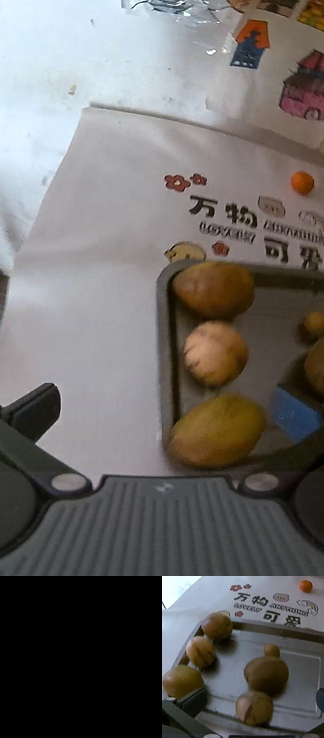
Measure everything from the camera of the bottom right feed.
object width the round striped fruit @ (254, 707): 5 centimetres
lens-to-round striped fruit @ (254, 707) distance: 20 centimetres
